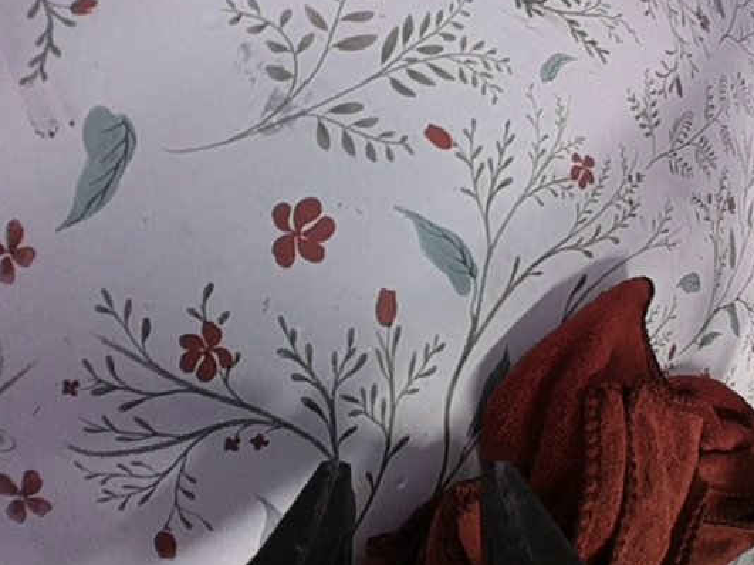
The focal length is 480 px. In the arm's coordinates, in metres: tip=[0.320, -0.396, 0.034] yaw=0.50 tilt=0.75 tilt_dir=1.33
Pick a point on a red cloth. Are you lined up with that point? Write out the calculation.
Red cloth: at (660, 473)
Spot straight below the gripper: (361, 445)
Error right in the image ≈ 0.080 m
Error up in the image ≈ -0.019 m
Image right, in the arm's axes = (cos(yaw), sin(yaw)) = (cos(0.50), sin(0.50)) = (0.878, 0.479)
Image up, in the arm's axes = (-sin(yaw), cos(yaw)) = (-0.479, 0.878)
Move = error right · image right + error up · image up = 0.080 · (0.878, 0.479) + (-0.019) · (-0.479, 0.878) = (0.079, 0.022) m
Goal = tip + move = (0.320, -0.396) + (0.079, 0.022) = (0.399, -0.374) m
Length of the move = √(0.079² + 0.022²) = 0.082 m
Lined up (within 0.02 m)? 0.082 ≥ 0.02, so no
